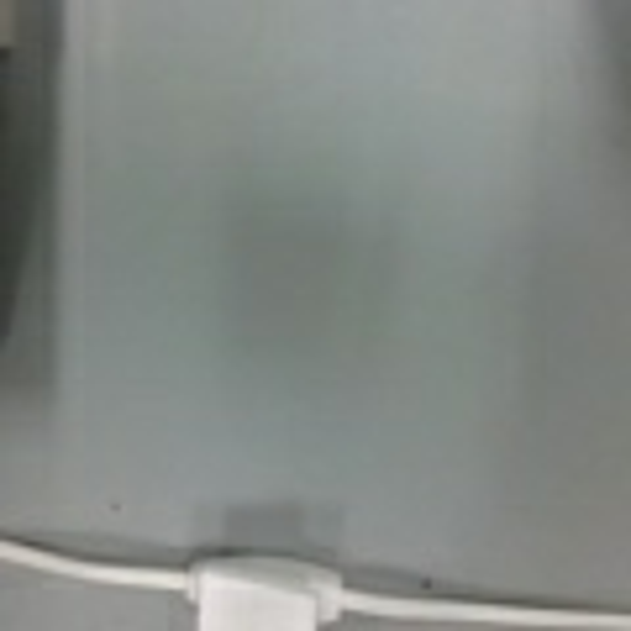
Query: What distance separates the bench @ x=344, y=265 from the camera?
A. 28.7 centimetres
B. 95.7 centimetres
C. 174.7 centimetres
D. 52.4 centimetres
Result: A.
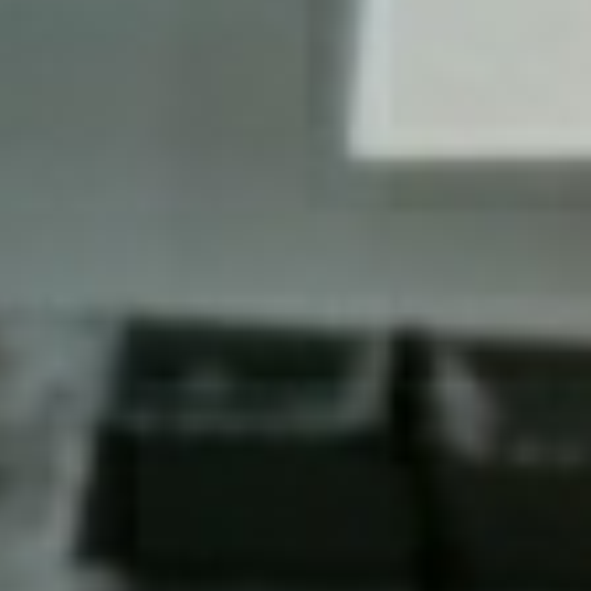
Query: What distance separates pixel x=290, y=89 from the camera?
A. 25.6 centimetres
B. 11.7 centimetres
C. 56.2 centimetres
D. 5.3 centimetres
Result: B.
